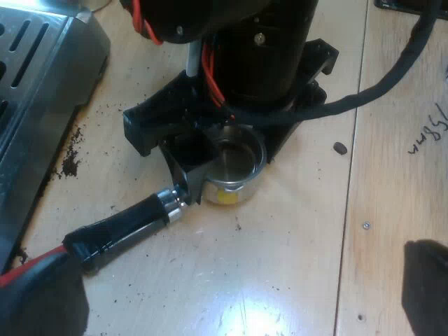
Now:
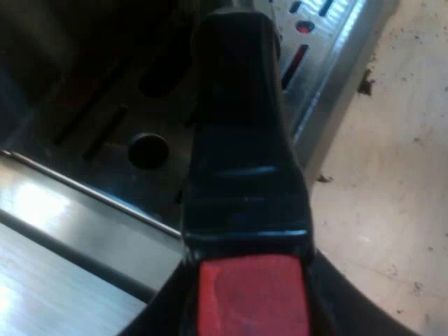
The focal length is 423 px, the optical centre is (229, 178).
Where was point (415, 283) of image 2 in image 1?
[102, 334]
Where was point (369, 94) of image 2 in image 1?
[75, 174]
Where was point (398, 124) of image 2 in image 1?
[98, 197]
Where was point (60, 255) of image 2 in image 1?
out of view
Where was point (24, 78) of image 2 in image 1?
out of view
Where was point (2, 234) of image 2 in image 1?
out of view
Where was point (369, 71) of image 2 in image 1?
[75, 152]
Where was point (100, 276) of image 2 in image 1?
out of view
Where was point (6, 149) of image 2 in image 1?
out of view
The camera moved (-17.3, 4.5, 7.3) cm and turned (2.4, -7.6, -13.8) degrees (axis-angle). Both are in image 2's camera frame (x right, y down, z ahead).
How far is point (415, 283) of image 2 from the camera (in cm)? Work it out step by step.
In image 1: (102, 334)
Lens distortion: small
Without the rotation = (102, 334) rotated by (-2.4, 7.6, 13.8) degrees = (125, 321)
Parallax in x = 125 - 415 = -290 px
Pixels from centre = 125 - 229 = -104 px
Depth = (focal length · move right - pixels from centre · move ahead) / parallax = (423 · (-17.3) - (-104) · 7.3) / (-290) = (-7317.9 - (-759.2)) / (-290) = -6558.7 / (-290) = 22.6 cm
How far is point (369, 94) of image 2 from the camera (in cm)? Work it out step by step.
In image 1: (75, 174)
Lens distortion: small
Without the rotation = (75, 174) rotated by (-2.4, 7.6, 13.8) degrees = (139, 163)
Parallax in x = 139 - 369 = -230 px
Pixels from centre = 139 - 229 = -90 px
Depth = (focal length · move right - pixels from centre · move ahead) / parallax = (423 · (-17.3) - (-90) · 7.3) / (-230) = (-7317.9 - (-657)) / (-230) = -6660.9 / (-230) = 29.0 cm
